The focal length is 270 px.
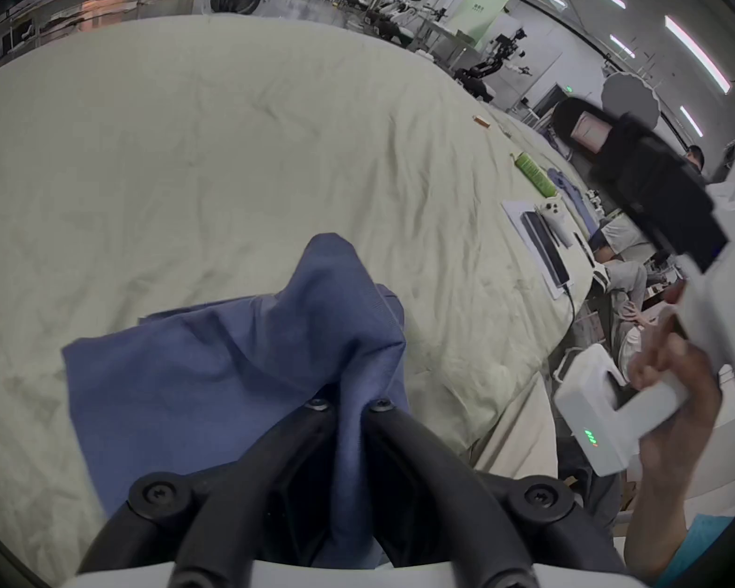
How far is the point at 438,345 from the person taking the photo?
0.822 ft

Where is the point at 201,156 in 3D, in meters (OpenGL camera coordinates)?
(-0.167, 0.136, -0.207)

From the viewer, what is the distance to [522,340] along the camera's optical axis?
31.8cm

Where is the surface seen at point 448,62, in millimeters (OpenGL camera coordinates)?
(1774, 4721, -3902)

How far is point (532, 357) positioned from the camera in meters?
0.314

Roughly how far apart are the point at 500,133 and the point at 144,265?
98.5 centimetres

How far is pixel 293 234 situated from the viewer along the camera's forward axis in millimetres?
227

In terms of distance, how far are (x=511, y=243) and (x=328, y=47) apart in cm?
62.1

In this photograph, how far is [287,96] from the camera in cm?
30.0

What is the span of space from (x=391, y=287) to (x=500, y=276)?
0.189 metres

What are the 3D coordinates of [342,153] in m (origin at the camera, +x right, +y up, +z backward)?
(-0.030, 0.176, -0.299)

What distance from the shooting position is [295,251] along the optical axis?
222 millimetres

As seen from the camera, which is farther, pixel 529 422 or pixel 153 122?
pixel 529 422

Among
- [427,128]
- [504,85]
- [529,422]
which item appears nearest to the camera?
[529,422]

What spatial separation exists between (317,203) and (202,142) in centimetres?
14.6

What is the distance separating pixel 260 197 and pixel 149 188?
0.109 meters

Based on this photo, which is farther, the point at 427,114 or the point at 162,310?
the point at 427,114

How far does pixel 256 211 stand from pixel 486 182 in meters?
0.424

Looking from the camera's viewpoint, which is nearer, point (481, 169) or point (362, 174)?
point (362, 174)

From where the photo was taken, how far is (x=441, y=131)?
458mm

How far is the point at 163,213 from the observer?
17.3 centimetres

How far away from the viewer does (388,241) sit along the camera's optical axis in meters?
0.276

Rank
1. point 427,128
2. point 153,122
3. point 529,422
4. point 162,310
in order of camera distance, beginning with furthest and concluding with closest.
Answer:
point 427,128 > point 529,422 > point 153,122 > point 162,310
